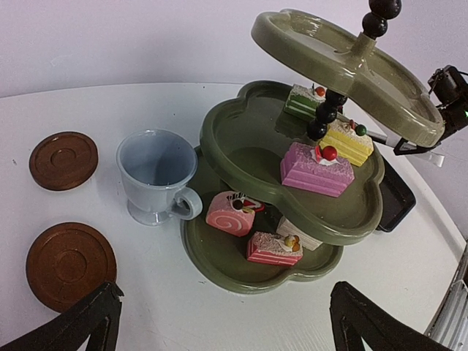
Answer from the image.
**Question:** If the robot picked up the coaster at (70, 259) and carried it over to the yellow cake, would it move up or down in the image? Format: JSON
**Answer:** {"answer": "up"}

**Question:** Which is it in the photo: is the pale blue cup to the left or to the right of the coaster at (70, 259)? Format: JSON
**Answer:** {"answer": "right"}

**Question:** Give the horizontal direction the yellow cake has to move in to be centred in the image. Format: JSON
**Answer:** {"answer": "left"}

**Question:** With the coaster at (70, 259) as the reference, is the pale blue cup down or up on screen? Format: JSON
**Answer:** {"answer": "up"}

**Question:** If the gripper fingers can only open to 4cm, is the pale blue cup too wide to fit between them? Format: JSON
**Answer:** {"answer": true}

